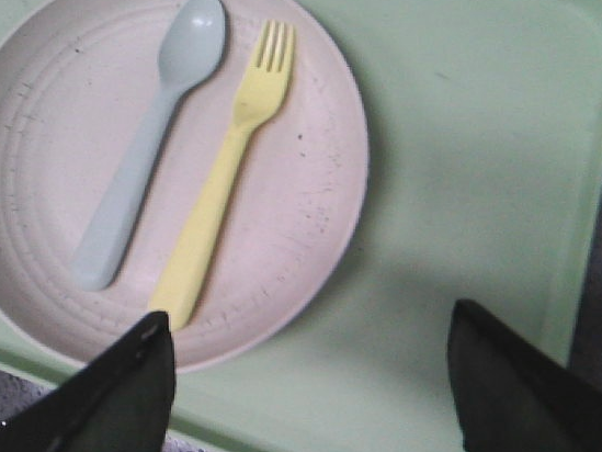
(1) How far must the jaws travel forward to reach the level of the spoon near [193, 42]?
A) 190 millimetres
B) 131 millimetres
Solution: A) 190 millimetres
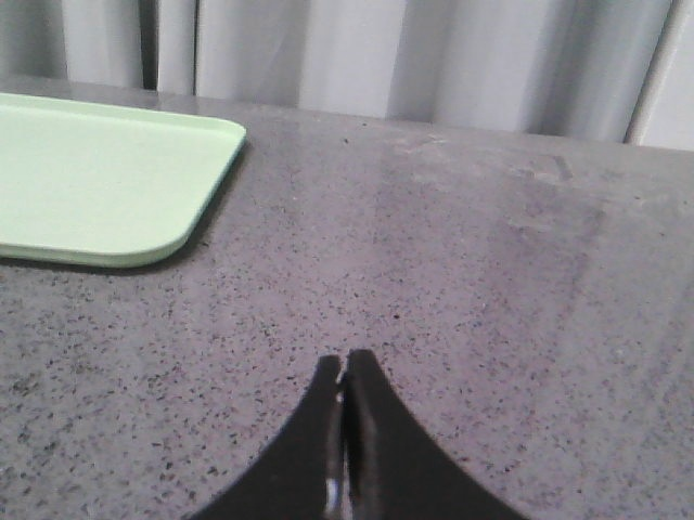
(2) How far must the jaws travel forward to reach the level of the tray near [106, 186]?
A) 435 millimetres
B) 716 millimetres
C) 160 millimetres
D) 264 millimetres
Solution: D) 264 millimetres
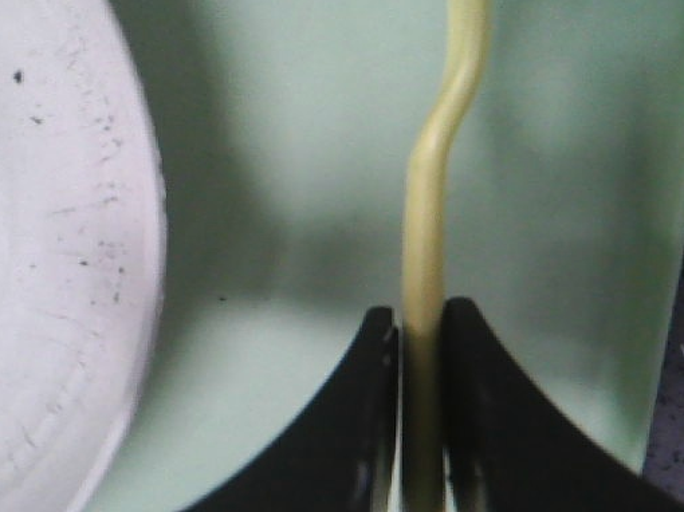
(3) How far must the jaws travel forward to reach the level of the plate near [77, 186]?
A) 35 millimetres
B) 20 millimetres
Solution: A) 35 millimetres
